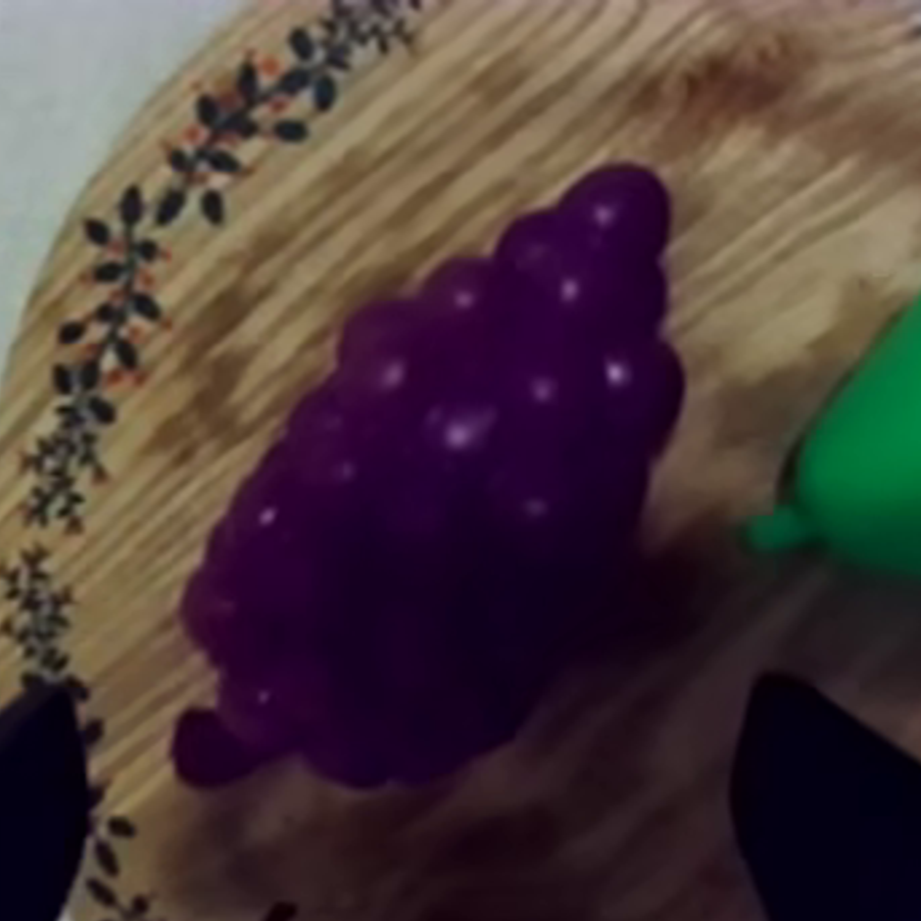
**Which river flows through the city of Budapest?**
The Danube flows through Budapest.

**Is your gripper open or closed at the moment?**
It is open, with its two fingertips spread wide apart.

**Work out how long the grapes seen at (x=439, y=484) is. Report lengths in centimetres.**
12.0 cm

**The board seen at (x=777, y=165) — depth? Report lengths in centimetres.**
18.5 cm

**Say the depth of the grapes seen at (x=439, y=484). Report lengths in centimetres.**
16.3 cm

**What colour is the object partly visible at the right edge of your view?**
Bright green

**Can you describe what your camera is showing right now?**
A toy bunch of purple grapes lies on a round wood-patterned surface with a leafy border, with part of a smooth green object to the right and dark gripper fingertips at the lower edges.

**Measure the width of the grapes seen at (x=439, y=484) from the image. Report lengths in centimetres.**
6.3 cm

